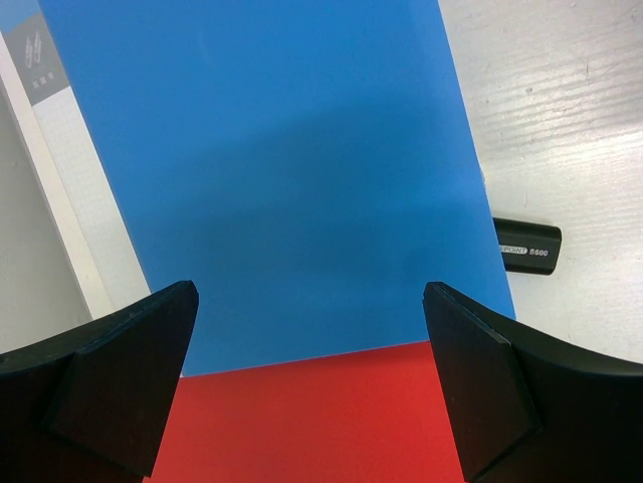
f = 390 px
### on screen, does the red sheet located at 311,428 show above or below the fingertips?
below

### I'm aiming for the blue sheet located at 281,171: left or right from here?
left

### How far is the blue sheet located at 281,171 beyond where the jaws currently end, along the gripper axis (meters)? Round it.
roughly 0.08 m

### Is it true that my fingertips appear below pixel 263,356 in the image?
no

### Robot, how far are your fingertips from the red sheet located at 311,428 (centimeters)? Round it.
roughly 15 cm

